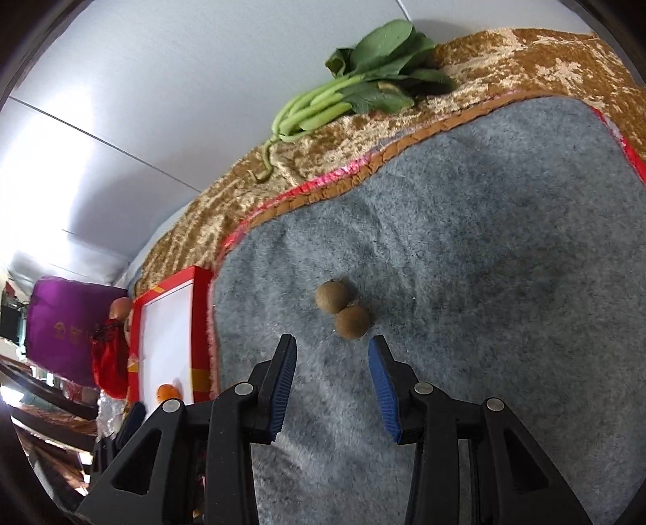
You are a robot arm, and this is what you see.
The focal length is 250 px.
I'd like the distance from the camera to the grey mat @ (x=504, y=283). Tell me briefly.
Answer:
The grey mat @ (x=504, y=283) lies at roughly 11.1 cm from the camera.
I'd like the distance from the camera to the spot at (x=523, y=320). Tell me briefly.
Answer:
The spot at (x=523, y=320) lies at roughly 10.1 cm from the camera.
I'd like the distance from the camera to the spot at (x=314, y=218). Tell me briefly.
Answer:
The spot at (x=314, y=218) lies at roughly 18.6 cm from the camera.
